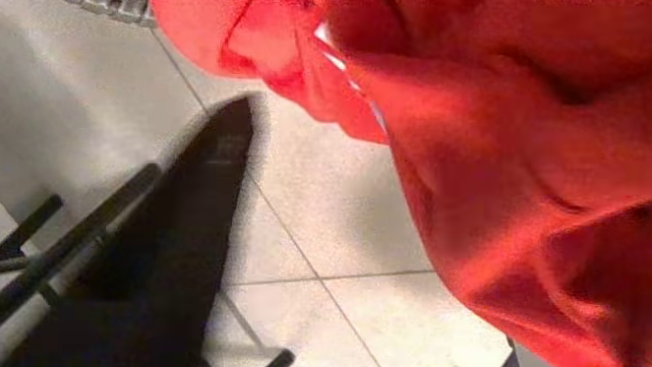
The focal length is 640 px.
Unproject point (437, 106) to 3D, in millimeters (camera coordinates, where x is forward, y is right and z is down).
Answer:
(130, 23, -16)

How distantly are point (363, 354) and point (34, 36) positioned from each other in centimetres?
66.9

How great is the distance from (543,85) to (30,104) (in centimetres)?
111.7

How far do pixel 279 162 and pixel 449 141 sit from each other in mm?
661

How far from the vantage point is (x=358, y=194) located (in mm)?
746

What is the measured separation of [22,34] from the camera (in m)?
0.994

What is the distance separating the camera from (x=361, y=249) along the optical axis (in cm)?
81.4

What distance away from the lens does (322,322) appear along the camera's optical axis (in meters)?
0.986

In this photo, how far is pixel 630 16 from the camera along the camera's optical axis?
111 millimetres

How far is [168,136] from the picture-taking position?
944 millimetres

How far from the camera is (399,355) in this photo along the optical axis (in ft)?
3.044

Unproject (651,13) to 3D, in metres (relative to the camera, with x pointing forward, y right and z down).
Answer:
(0.109, 0.059, -0.031)

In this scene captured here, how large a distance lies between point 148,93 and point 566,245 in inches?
33.09

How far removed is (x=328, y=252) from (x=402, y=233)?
5.19 inches

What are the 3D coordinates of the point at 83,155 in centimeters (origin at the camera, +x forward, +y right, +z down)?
(111.4, -39.3, -4.9)

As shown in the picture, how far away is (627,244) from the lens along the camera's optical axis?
124mm

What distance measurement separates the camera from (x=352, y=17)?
0.461 ft

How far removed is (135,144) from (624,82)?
95.2 centimetres
